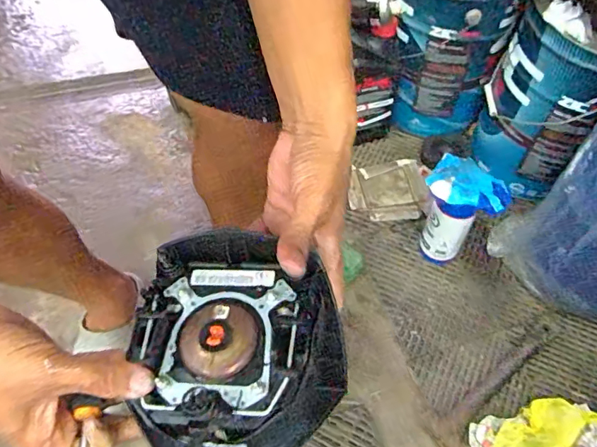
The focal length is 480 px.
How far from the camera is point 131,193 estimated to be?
45.90 inches

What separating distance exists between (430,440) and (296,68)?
0.664 meters

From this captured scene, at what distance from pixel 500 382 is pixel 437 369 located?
0.118 metres

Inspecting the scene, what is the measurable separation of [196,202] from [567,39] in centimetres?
81.9

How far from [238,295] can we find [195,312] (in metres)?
0.033

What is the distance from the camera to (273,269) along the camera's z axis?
14.59 inches

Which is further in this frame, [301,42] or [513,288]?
[513,288]

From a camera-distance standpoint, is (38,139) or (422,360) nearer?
(422,360)

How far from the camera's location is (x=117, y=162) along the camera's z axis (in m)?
1.210

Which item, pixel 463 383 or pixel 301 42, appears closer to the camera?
pixel 301 42

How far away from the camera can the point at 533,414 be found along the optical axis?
2.464 ft

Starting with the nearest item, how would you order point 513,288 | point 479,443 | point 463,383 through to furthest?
point 479,443 → point 463,383 → point 513,288

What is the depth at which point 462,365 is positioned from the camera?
0.851 metres

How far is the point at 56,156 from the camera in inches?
47.15

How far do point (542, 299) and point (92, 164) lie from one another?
1049 mm

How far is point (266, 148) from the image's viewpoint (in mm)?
605

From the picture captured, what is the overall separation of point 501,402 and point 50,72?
4.588ft

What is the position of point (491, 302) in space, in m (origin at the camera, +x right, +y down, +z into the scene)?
(0.394, 0.162, 0.938)

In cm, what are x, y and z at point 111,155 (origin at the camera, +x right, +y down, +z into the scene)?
(-44.6, -15.8, 121.6)

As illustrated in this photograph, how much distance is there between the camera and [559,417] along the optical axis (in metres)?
0.742

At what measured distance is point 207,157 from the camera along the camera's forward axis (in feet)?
2.110

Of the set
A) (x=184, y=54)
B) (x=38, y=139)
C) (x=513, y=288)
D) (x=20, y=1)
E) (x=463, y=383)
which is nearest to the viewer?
(x=184, y=54)

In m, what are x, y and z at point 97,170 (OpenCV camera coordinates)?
(-0.469, -0.119, 1.190)
